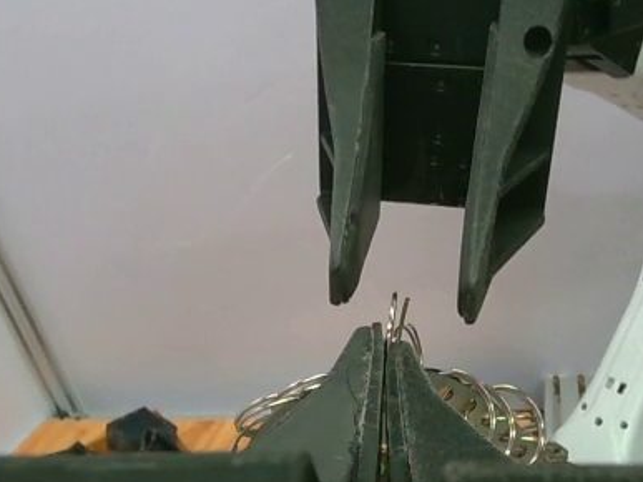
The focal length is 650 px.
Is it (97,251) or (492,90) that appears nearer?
(492,90)

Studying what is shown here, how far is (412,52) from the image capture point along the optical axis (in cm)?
21.3

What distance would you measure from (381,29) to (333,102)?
30 mm

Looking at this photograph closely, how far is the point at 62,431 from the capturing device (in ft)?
3.13

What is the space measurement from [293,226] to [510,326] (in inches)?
11.48

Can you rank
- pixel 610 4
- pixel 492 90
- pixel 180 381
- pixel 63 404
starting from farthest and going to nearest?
pixel 63 404 > pixel 180 381 > pixel 610 4 > pixel 492 90

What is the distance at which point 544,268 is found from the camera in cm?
72.8

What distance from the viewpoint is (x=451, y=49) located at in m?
0.21

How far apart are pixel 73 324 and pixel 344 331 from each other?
0.41 metres

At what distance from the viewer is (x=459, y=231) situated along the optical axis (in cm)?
73.9

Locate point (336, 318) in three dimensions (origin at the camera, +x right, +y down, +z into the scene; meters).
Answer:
(0.021, 0.100, 0.838)

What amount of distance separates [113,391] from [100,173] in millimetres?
353

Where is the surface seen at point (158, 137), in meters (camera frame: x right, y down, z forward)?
(-0.191, -0.123, 0.800)

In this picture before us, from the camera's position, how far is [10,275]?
3.133 feet

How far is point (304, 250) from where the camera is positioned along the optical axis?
0.81 meters

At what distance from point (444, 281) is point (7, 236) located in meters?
0.60

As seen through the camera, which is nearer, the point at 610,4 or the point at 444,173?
the point at 444,173

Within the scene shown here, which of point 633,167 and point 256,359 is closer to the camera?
point 633,167

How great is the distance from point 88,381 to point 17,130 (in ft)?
1.27

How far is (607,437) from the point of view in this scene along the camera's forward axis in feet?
1.42

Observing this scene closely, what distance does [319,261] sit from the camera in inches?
31.85

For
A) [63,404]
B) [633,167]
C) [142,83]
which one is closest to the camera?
[633,167]

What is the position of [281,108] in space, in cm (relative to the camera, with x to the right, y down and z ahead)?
(-4.3, -14.7, 74.1)
